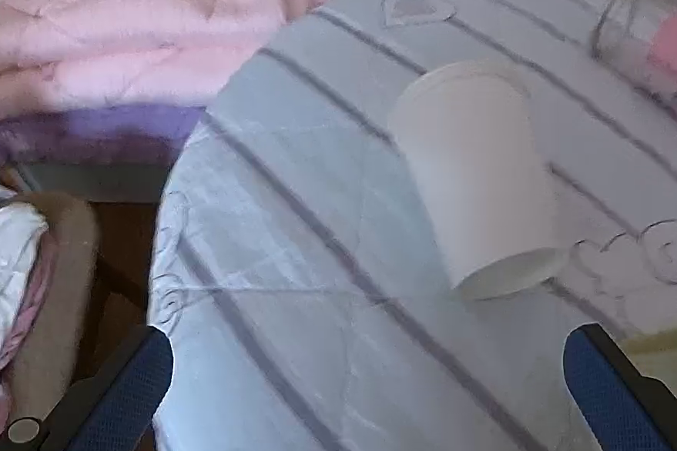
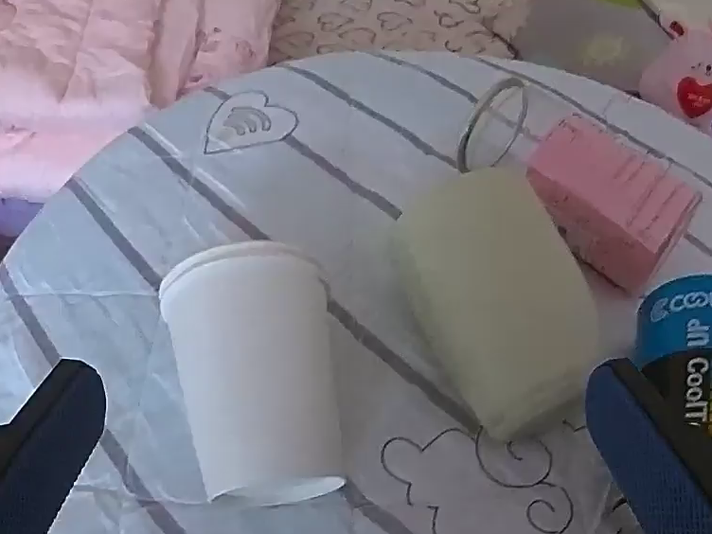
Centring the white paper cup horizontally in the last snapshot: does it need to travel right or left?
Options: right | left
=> right
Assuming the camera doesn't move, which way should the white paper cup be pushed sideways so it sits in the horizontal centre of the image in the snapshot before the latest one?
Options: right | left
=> left
